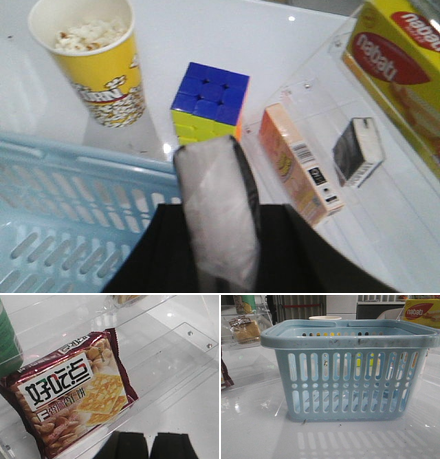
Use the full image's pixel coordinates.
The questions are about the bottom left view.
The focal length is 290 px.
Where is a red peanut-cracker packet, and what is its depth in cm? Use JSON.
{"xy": [70, 395], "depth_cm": 33.6}
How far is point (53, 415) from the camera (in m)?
0.331
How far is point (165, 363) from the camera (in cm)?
49.0
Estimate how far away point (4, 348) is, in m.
0.310
